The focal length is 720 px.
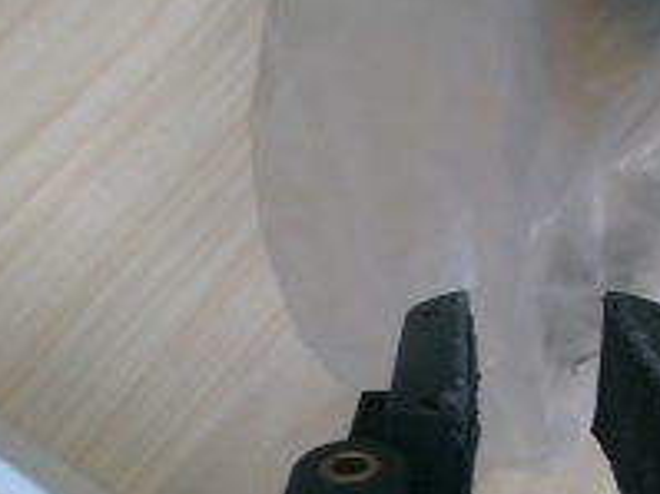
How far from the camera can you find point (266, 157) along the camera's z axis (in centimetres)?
23.6

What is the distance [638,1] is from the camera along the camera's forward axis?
0.680 feet

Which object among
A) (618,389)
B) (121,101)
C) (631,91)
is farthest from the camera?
(121,101)

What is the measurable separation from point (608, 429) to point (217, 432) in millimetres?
129

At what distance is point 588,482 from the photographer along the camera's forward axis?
0.184 meters

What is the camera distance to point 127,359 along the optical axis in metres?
0.218

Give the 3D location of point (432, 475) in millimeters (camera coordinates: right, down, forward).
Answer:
(11, 25, 76)

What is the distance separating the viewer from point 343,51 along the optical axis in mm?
232

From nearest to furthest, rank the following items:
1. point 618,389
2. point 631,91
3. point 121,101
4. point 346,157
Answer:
point 618,389
point 631,91
point 346,157
point 121,101

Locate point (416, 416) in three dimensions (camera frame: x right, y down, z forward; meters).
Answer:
(0.009, 0.018, 0.076)

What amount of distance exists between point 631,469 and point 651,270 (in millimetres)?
119

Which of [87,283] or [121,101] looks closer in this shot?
[87,283]

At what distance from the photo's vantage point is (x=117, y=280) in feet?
0.749

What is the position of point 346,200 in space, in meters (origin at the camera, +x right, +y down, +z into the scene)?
(0.006, -0.014, 0.221)

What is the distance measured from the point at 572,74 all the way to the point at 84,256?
15.6cm

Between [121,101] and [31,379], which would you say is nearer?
[31,379]

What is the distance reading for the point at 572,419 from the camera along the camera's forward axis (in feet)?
0.621

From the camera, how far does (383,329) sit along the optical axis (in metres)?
0.207

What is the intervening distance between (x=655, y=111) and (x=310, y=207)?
105 millimetres

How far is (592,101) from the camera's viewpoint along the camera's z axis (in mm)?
209

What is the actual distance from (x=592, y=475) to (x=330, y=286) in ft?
0.303

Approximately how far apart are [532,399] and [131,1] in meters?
0.189

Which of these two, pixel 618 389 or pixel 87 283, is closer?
pixel 618 389
